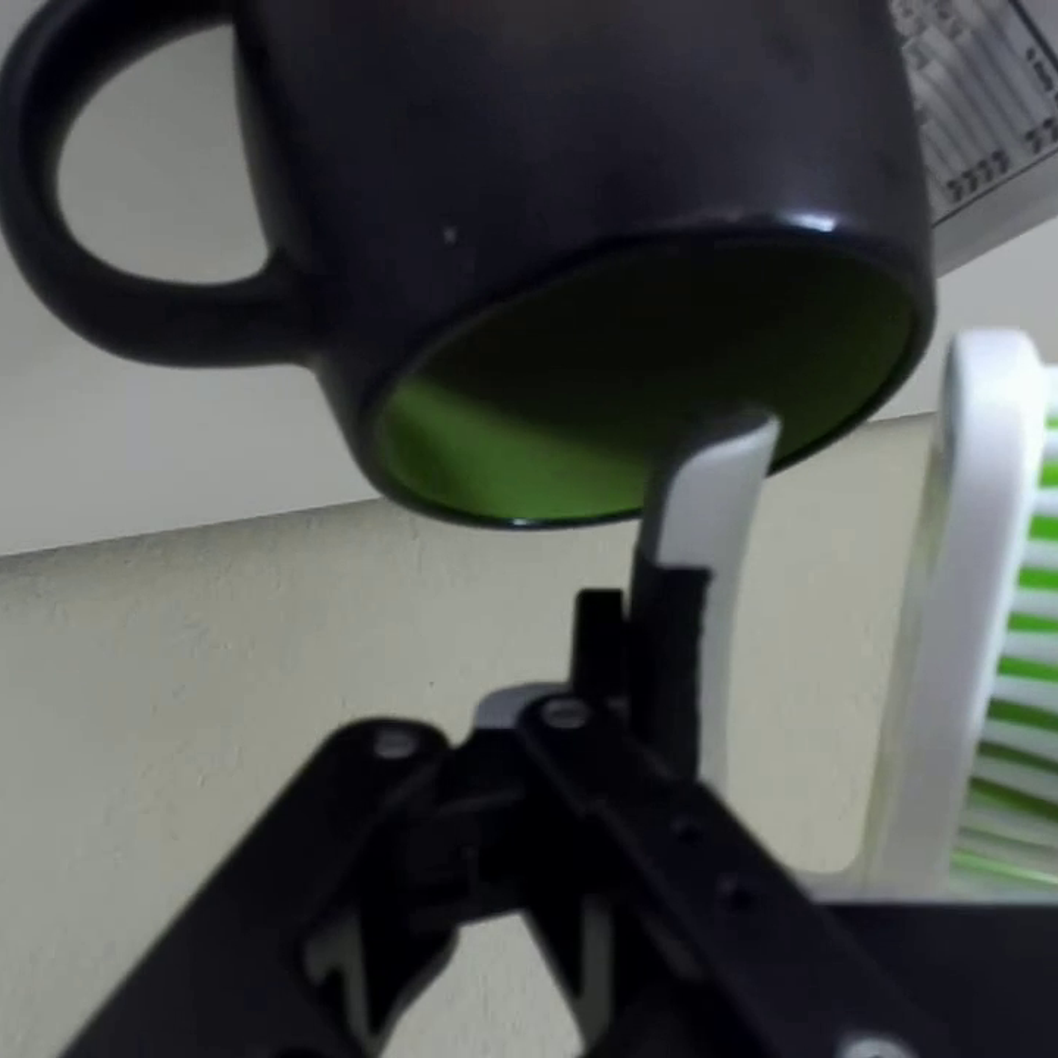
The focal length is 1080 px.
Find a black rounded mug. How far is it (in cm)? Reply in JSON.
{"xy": [582, 134], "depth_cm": 12.8}
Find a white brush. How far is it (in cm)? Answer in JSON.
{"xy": [1016, 634], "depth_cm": 12.9}
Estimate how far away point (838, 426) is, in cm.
18.7
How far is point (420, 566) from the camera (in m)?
0.44
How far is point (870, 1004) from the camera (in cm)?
7.3
